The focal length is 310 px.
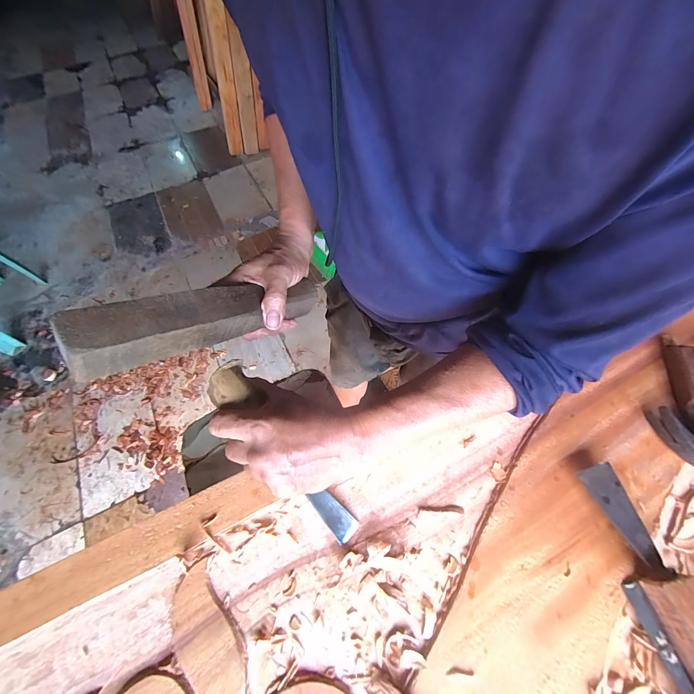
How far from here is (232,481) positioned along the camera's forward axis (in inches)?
12.69

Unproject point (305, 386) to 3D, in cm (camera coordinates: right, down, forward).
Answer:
(-5.4, 5.1, 40.2)

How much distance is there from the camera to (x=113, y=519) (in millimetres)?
1121

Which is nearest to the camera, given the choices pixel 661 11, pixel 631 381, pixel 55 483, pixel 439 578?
pixel 661 11

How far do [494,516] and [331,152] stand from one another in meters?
0.366

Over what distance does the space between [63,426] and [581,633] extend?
171.5 cm

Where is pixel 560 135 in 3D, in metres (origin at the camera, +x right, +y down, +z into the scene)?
(0.107, -0.105, 0.154)

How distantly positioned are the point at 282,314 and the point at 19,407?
1.666 meters

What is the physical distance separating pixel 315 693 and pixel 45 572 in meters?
0.265

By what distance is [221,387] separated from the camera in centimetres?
29.6

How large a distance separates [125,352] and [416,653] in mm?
353

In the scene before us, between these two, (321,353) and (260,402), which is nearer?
(260,402)

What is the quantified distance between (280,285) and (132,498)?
126.1 centimetres

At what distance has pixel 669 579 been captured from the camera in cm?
25.8

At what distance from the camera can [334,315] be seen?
25.36 inches

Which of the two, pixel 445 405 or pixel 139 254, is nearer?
pixel 445 405

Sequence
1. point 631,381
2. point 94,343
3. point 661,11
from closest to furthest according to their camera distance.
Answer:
point 661,11 → point 94,343 → point 631,381

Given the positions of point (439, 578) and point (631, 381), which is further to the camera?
point (631, 381)

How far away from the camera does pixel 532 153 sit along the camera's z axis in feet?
0.543

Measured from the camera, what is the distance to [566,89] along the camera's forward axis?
14.1 centimetres

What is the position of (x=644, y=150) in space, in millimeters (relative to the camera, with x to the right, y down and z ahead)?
(135, -89, 141)

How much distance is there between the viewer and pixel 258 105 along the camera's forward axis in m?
1.996

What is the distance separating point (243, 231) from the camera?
182.7cm
